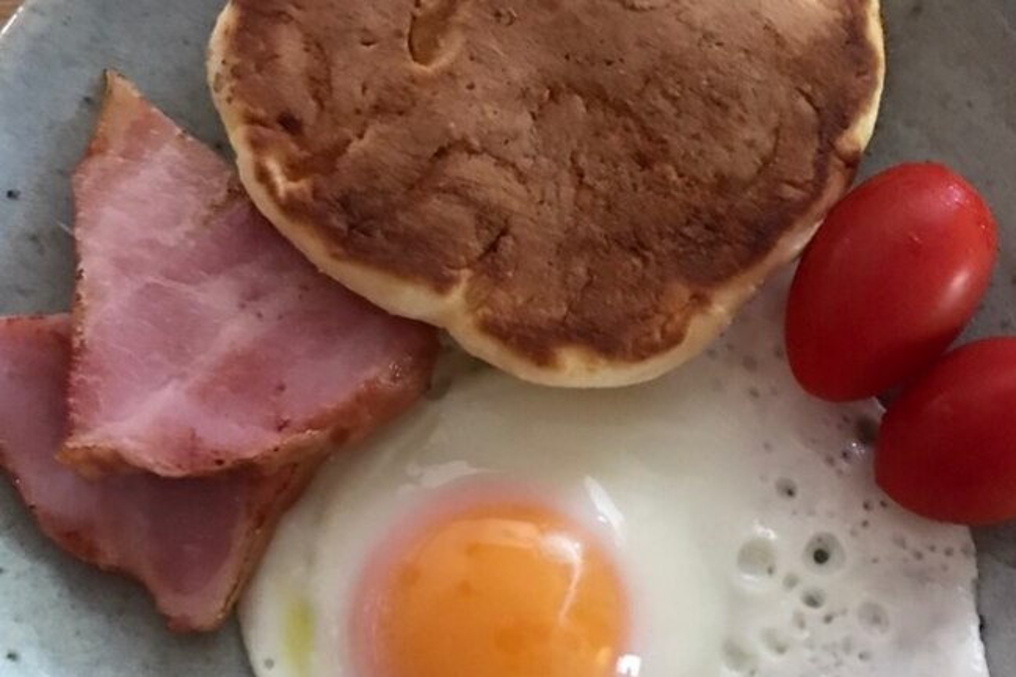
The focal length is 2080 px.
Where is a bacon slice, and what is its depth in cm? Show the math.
Position in the image: (212, 318)
Endpoints: (77, 171), (325, 447)
Apparent size = sqrt((325 - 77)**2 + (447 - 171)**2) = 371 px
True size ~ 5.2 cm
Depth = focal length * true size / apparent size = 2080 * 5.2 / 371 = 29.2 cm
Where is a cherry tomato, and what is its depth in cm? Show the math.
Position in the image: (888, 282)
Endpoints: (809, 392), (963, 179)
Apparent size = sqrt((963 - 809)**2 + (392 - 179)**2) = 263 px
True size ~ 3.7 cm
Depth = focal length * true size / apparent size = 2080 * 3.7 / 263 = 29.3 cm
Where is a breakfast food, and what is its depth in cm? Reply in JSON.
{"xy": [629, 652], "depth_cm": 30.0}
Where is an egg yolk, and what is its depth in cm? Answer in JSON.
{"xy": [491, 632], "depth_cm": 29.4}
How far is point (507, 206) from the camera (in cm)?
29.0
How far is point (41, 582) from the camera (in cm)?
29.5
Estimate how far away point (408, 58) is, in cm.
29.3
